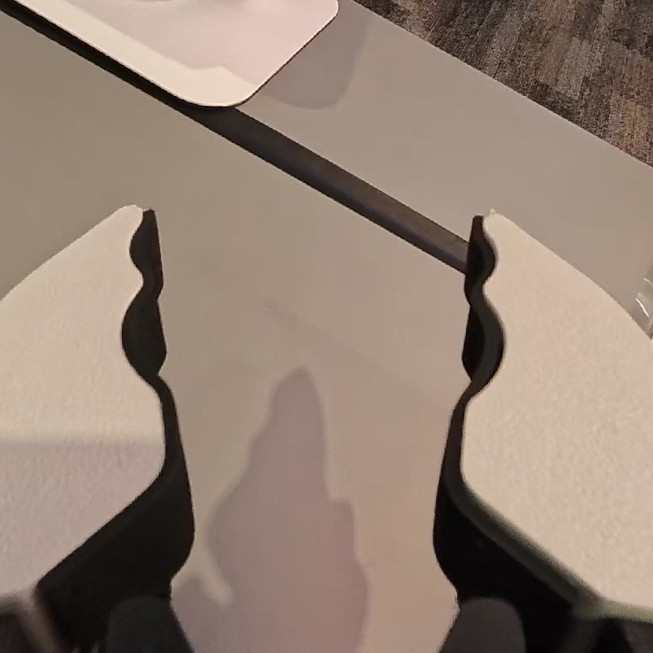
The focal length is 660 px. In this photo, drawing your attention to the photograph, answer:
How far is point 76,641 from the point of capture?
0.07 meters

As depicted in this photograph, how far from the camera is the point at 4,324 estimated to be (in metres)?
0.09

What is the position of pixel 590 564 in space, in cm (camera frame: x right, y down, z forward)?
(2.6, 2.2, 6.7)

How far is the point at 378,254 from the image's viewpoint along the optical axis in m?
0.31

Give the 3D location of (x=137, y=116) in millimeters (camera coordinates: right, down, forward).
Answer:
(-93, -105, 310)

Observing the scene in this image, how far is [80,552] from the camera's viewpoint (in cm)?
6.6

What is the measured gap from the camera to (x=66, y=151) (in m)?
0.29

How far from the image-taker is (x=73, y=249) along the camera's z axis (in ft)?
0.35

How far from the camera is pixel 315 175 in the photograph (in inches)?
12.91

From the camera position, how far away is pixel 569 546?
6.8 cm

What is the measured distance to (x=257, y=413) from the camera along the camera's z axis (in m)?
0.25

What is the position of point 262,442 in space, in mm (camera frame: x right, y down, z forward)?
(-24, 41, 248)
